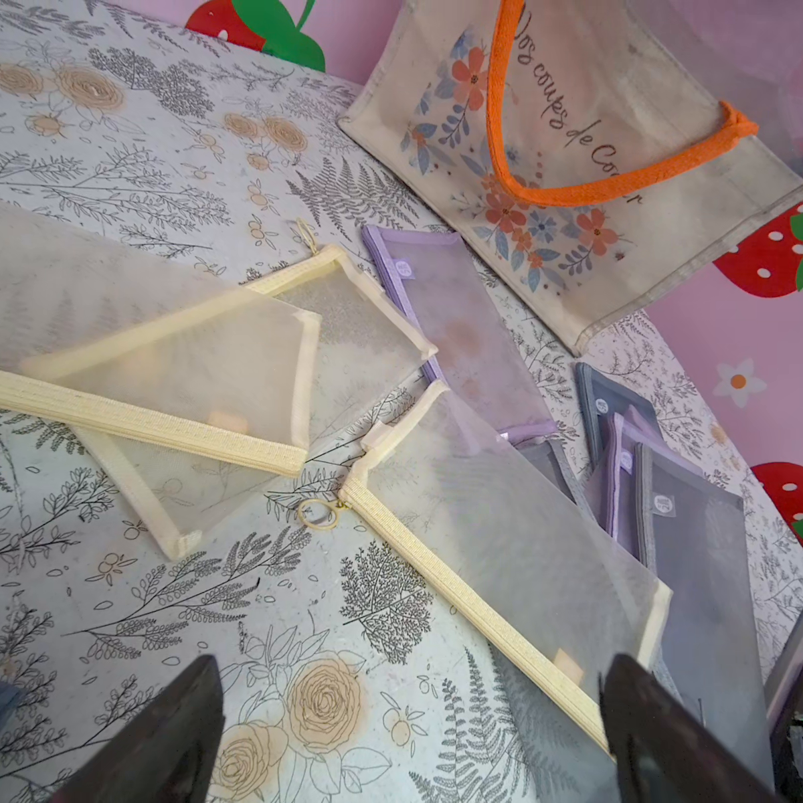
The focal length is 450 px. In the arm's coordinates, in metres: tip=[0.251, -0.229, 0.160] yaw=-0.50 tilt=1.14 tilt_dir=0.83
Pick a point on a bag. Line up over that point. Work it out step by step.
Bag: pixel (563, 143)
Where the gripper would land: (265, 716)
Error right in the picture ≈ 0.134 m
Error up in the picture ≈ 0.362 m
Picture right, in the arm's axes = (cos(yaw), sin(yaw)) = (cos(-0.50), sin(-0.50)) = (0.878, -0.479)
Picture up, in the arm's axes = (-sin(yaw), cos(yaw)) = (0.479, 0.878)
Move = error right × picture right + error up × picture up = 0.134 × (0.878, -0.479) + 0.362 × (0.479, 0.878) = (0.291, 0.254) m
Target = tip + move = (0.251, -0.229) + (0.291, 0.254) = (0.542, 0.025) m
Length of the move = √(0.291² + 0.254²) = 0.386 m
Lined up to begin with (within 0.02 m)? 0.386 ≥ 0.02, so no
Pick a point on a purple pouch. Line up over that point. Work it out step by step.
Purple pouch: pixel (433, 286)
Where the gripper would land: (265, 716)
Error right in the picture ≈ 0.086 m
Error up in the picture ≈ 0.311 m
Picture right, in the arm's axes = (cos(yaw), sin(yaw)) = (cos(-0.50), sin(-0.50)) = (0.878, -0.479)
Picture up, in the arm's axes = (-sin(yaw), cos(yaw)) = (0.479, 0.878)
Move = error right × picture right + error up × picture up = 0.086 × (0.878, -0.479) + 0.311 × (0.479, 0.878) = (0.224, 0.232) m
Target = tip + move = (0.251, -0.229) + (0.224, 0.232) = (0.475, 0.003) m
Length of the move = √(0.224² + 0.232²) = 0.322 m
Lined up to begin with (within 0.02 m)? 0.322 ≥ 0.02, so no
